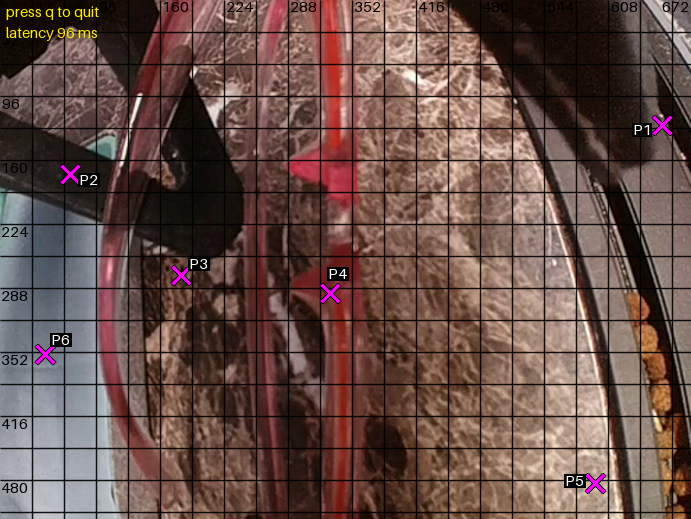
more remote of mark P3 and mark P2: Mark P3
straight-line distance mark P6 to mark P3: 2.5 inches
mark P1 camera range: 4.4 inches
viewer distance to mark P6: 5.8 inches
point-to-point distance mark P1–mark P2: 5.8 inches
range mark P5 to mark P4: 3.3 inches
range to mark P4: 5.0 inches
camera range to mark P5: 3.7 inches
